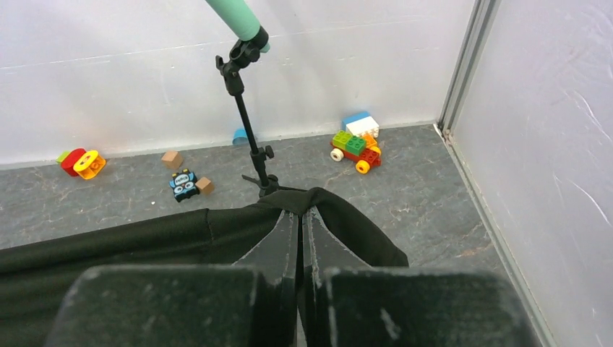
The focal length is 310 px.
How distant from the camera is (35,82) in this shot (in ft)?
2.077

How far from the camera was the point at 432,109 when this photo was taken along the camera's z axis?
2.388 ft

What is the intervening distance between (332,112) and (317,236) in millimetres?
646

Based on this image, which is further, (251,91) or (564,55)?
(251,91)

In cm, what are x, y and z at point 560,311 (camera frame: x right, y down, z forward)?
(35.8, 19.2, 43.3)

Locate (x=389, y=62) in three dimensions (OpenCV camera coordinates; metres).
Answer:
(0.172, -0.229, 0.637)

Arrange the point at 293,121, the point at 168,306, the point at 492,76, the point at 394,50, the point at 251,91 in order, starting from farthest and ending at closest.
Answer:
the point at 293,121 > the point at 251,91 > the point at 394,50 > the point at 492,76 > the point at 168,306

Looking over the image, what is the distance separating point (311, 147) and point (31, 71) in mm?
587

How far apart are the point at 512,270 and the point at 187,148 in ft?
2.305

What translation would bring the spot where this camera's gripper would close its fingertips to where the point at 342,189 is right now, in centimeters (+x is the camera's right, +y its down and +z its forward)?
(7.7, 1.4, 48.3)

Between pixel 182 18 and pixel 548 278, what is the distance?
726mm

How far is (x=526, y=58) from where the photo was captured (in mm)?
469

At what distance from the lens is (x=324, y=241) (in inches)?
3.77

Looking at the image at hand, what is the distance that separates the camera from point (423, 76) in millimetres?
665

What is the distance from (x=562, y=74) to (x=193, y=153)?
2.274 feet

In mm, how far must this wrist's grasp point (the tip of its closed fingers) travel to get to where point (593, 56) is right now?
430

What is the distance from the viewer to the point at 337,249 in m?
0.090

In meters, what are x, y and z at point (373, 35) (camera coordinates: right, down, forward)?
(0.131, -0.265, 0.595)

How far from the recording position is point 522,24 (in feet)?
1.554

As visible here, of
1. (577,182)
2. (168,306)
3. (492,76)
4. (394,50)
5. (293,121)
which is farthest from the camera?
(293,121)

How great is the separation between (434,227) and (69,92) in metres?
0.784

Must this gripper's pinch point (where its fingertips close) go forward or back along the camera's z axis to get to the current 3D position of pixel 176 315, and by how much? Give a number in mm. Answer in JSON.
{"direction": "back", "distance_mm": 118}

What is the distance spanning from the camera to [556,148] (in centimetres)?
42.3

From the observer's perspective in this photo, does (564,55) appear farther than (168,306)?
Yes

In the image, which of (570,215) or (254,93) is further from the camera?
(254,93)

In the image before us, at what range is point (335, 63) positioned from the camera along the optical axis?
63.3 cm

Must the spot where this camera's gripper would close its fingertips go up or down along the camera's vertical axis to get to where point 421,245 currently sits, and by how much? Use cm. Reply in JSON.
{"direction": "down", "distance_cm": 10.6}
